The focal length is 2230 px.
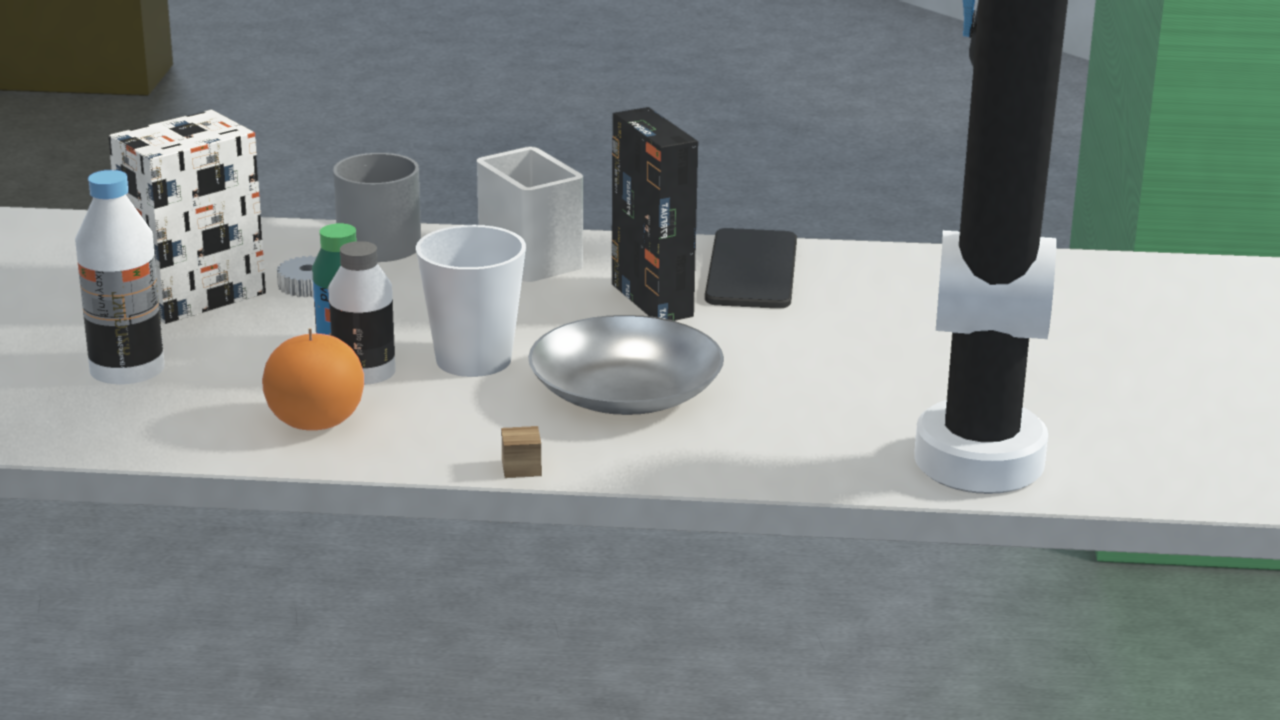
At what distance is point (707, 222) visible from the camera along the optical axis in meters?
3.930

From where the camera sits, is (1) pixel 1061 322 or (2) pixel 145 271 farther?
(1) pixel 1061 322

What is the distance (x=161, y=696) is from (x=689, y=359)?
3.480 feet

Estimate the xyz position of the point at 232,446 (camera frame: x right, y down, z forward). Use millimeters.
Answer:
(-319, 68, 1746)

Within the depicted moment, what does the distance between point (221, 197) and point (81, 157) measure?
2.357 meters

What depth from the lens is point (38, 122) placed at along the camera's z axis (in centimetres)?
433.8

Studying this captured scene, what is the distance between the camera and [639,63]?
4689 mm

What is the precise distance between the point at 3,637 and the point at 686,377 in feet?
4.129

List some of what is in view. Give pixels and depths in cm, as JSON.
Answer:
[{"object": "box", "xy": [654, 213], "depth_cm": 191.3}, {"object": "cup", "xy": [472, 296], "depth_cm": 181.3}]

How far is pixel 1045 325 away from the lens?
1.635 meters

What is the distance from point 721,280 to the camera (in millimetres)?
2016

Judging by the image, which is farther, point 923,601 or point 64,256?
point 923,601

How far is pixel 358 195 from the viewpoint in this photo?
2036 mm

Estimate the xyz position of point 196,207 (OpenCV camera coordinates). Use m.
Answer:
(-0.381, -0.131, 1.919)

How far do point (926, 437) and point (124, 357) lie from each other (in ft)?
2.151

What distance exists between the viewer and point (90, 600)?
9.245ft

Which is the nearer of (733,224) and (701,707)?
(701,707)

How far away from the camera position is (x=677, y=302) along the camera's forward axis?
1.951 meters
